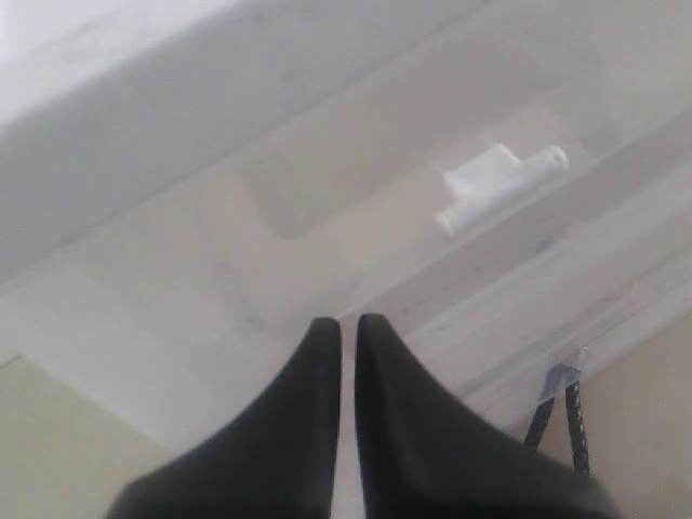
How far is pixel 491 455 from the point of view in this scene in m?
0.06

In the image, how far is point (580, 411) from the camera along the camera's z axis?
259 mm

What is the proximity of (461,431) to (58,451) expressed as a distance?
1.152 feet

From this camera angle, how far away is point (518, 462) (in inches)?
2.41

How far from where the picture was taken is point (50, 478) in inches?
12.90

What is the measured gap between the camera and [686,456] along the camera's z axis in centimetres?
23.5

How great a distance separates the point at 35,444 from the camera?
348 millimetres

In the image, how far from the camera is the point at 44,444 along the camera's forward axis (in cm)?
34.5

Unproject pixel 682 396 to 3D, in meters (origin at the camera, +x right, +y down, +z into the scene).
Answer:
(0.158, 0.075, 0.251)

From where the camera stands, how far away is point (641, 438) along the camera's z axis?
0.805ft

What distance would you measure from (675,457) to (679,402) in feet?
0.09

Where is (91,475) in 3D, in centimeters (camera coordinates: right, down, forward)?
(-15.0, 14.3, 32.0)

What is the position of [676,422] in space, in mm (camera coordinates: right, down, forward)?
(151, 85, 245)

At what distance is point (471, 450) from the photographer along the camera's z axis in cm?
6.3
